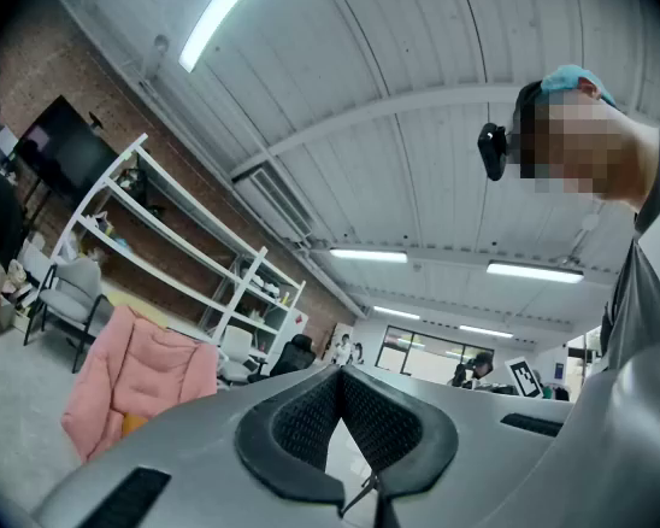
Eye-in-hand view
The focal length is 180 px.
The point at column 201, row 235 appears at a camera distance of 242.9 cm.
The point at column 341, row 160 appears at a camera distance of 195.2 cm.
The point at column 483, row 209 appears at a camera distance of 159.0 cm.
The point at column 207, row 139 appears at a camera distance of 228.4 cm.
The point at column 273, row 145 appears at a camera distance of 185.5 cm.
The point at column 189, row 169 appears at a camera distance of 217.1 cm.
